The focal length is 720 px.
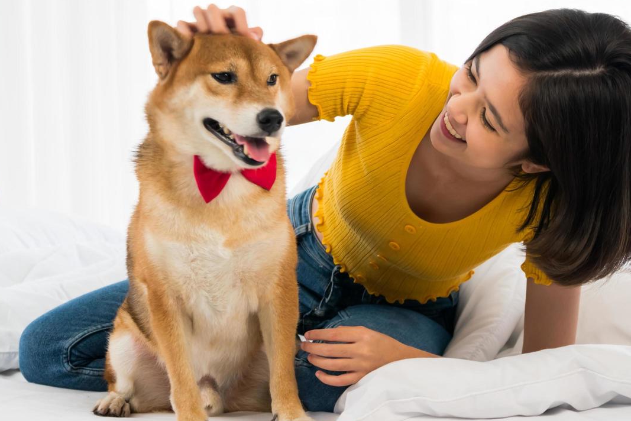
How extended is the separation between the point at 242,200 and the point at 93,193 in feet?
10.6

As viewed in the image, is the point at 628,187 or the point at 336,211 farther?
the point at 336,211

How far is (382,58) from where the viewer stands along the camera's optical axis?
1476mm

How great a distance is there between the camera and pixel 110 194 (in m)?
4.27

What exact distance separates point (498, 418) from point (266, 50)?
728 millimetres

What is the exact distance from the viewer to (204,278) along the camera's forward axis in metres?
1.21

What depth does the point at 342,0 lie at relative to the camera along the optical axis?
11.6ft

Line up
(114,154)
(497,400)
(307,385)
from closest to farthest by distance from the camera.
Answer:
(497,400) → (307,385) → (114,154)

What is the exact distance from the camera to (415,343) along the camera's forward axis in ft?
4.89

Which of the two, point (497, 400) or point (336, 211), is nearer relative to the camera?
point (497, 400)

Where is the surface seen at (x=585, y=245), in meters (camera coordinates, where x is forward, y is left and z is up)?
(1.25, -0.48, -0.06)

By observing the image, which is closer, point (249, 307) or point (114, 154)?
point (249, 307)

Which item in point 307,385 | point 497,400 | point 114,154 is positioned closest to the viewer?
point 497,400

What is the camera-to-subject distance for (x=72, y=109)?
422cm

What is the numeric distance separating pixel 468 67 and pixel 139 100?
317cm

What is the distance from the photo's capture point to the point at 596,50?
1.18m

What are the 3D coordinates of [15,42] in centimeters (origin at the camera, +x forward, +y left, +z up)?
(428, 175, 98)

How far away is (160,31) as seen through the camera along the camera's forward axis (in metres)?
1.16

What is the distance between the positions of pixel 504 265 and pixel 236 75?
911mm

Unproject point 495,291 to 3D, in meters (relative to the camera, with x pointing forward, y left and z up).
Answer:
(1.66, -0.42, -0.19)

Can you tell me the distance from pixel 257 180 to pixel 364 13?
2.47 metres

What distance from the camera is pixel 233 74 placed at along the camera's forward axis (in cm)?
118

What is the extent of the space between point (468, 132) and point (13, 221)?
1890 mm
